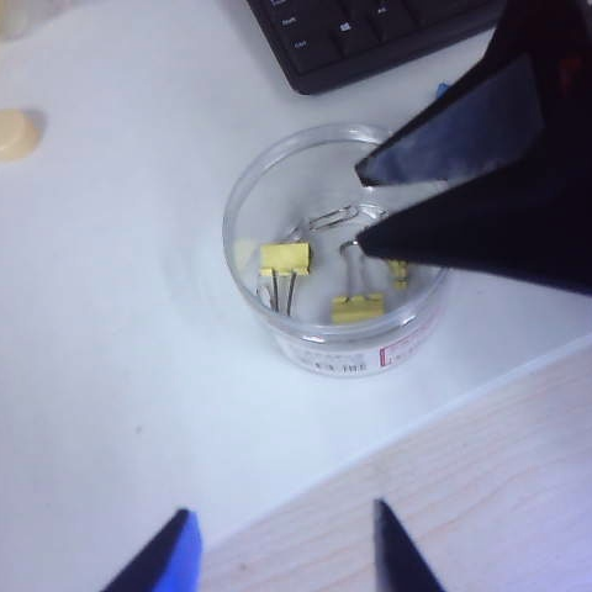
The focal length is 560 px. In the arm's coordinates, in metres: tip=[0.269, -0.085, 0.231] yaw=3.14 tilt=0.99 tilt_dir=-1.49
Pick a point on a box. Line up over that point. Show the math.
Box: at (241, 212)
Going straight down, the gripper lands at: (369, 567)
Offset right in the image ≈ -0.048 m
Offset up in the image ≈ 0.135 m
Image right, in the arm's axes = (cos(yaw), sin(yaw)) = (cos(3.14), sin(3.14)) = (-1.000, 0.002)
Image up, in the arm's axes = (-sin(yaw), cos(yaw)) = (-0.002, -1.000)
Move = offset right · image right + offset up · image up = -0.048 · (-1.000, 0.002) + 0.135 · (-0.002, -1.000) = (0.048, -0.135) m
Goal = tip + move = (0.269, -0.085) + (0.048, -0.135) = (0.317, -0.220) m
Length of the move = √(0.048² + (-0.135)²) = 0.143 m
Lined up before moving (within 0.02 m)? 0.143 ≥ 0.02, so no
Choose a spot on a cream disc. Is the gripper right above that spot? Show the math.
Cream disc: at (6, 132)
Going straight down, the gripper lands at: (369, 567)
Offset right in the image ≈ -0.209 m
Offset up in the image ≈ 0.228 m
Image right, in the arm's axes = (cos(yaw), sin(yaw)) = (cos(3.14), sin(3.14)) = (-1.000, 0.002)
Image up, in the arm's axes = (-sin(yaw), cos(yaw)) = (-0.002, -1.000)
Move = offset right · image right + offset up · image up = -0.209 · (-1.000, 0.002) + 0.228 · (-0.002, -1.000) = (0.209, -0.228) m
Goal = tip + move = (0.269, -0.085) + (0.209, -0.228) = (0.478, -0.313) m
Length of the move = √(0.209² + (-0.228)²) = 0.309 m
Lined up (within 0.02 m)? 0.309 ≥ 0.02, so no
